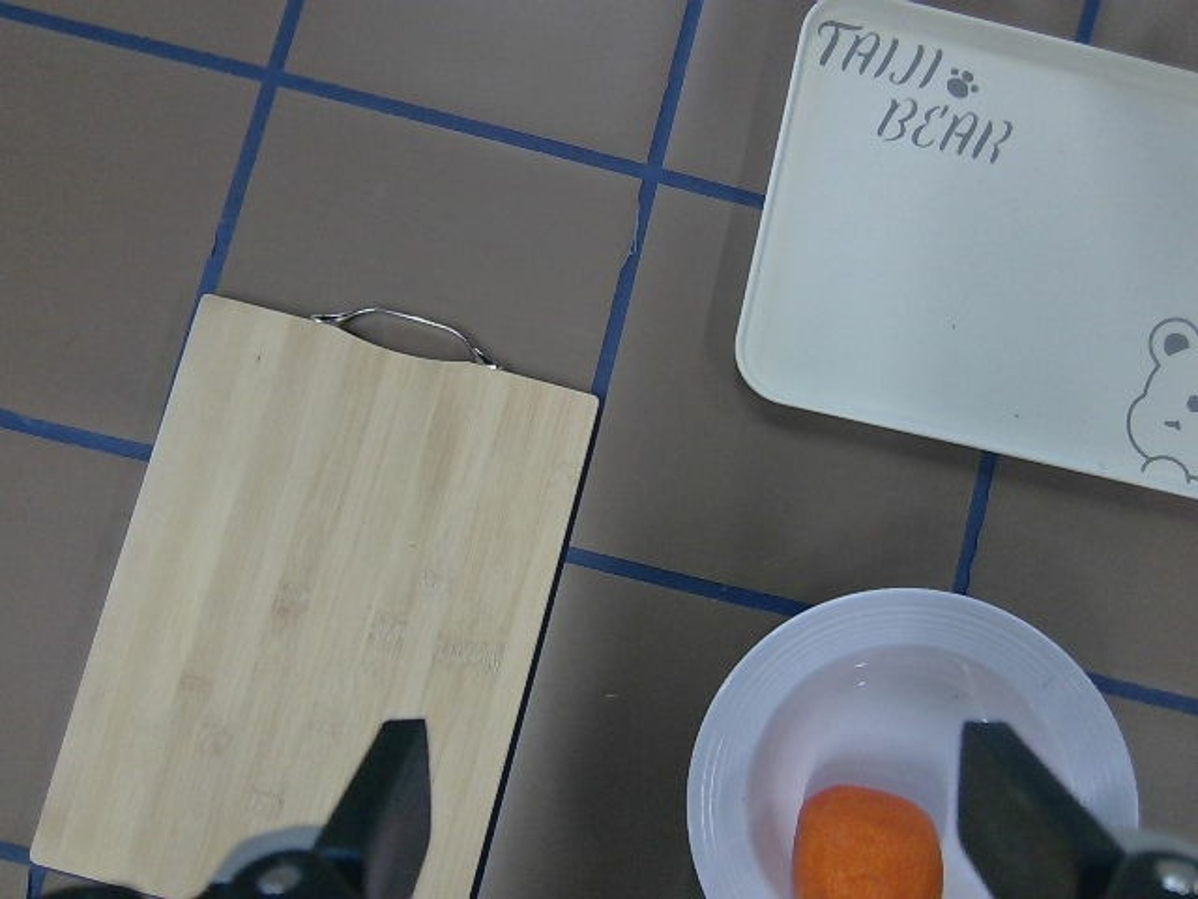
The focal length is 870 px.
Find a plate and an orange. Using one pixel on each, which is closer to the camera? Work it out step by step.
Plate: pixel (858, 693), depth ≈ 50.2 cm
Orange: pixel (867, 843), depth ≈ 45.1 cm
Comparison: 45.1 < 50.2
Answer: orange
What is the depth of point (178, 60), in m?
0.53
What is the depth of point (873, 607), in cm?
48.6
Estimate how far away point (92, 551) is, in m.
0.51
